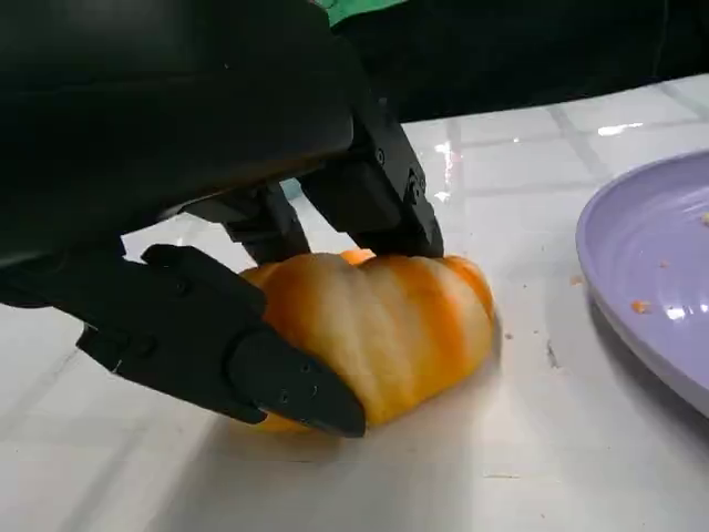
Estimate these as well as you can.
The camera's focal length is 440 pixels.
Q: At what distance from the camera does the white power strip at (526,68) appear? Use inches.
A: Not found
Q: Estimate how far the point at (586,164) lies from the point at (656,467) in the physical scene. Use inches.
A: 8.4
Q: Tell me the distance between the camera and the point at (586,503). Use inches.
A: 4.4
